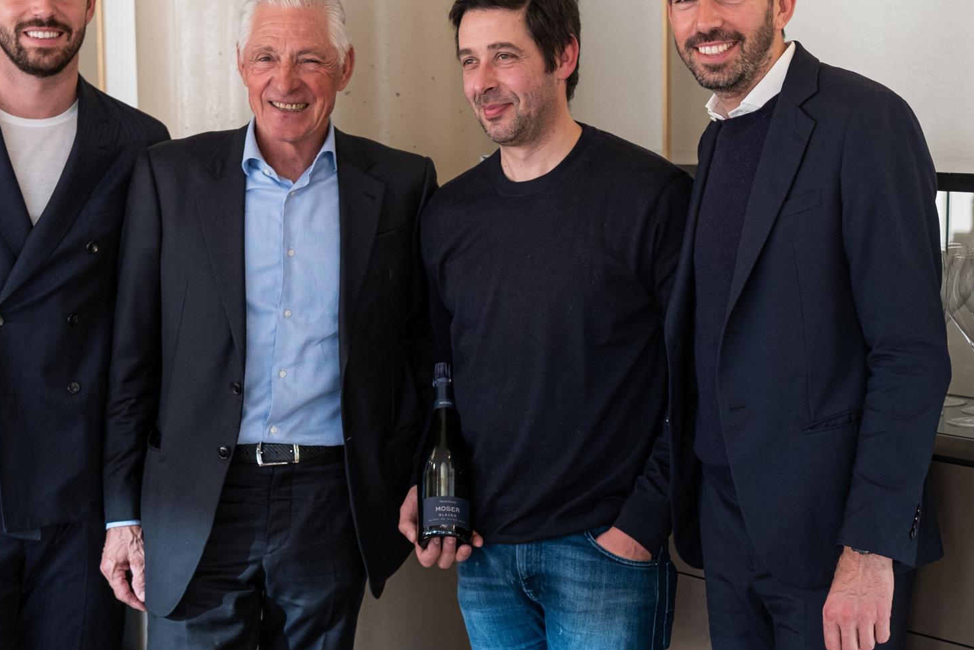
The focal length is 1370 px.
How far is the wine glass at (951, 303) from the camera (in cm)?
252.5
